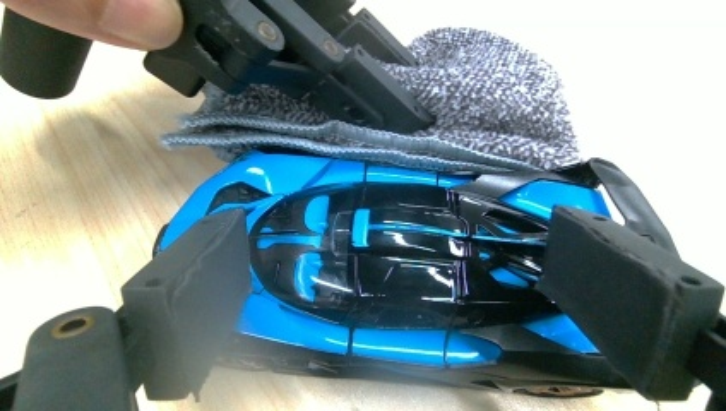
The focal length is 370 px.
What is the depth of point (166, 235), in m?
0.100
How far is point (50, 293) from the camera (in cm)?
11.9
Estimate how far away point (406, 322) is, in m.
0.095
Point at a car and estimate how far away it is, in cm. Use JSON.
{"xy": [396, 252], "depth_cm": 9.7}
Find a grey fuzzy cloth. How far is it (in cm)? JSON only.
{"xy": [480, 81], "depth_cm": 12.7}
